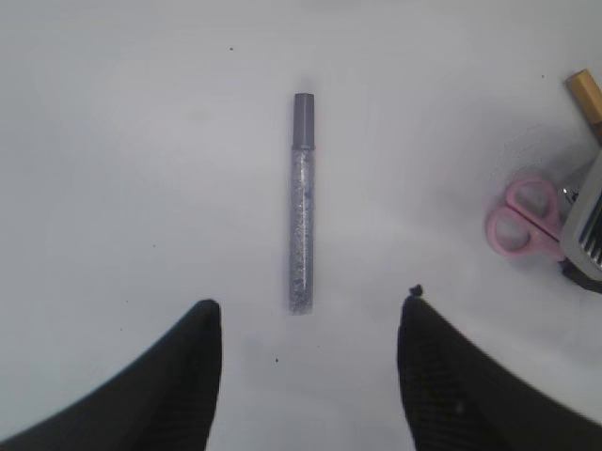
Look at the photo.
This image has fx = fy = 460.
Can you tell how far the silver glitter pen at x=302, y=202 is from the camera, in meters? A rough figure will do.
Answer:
0.27 m
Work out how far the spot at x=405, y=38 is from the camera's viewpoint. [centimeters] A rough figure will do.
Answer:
28 cm
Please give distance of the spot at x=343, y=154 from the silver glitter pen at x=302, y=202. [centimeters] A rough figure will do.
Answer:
4 cm
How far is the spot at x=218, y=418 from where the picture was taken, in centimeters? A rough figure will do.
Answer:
28 cm
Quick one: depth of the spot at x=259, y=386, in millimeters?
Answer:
279 mm
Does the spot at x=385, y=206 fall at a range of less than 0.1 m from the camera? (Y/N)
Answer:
N
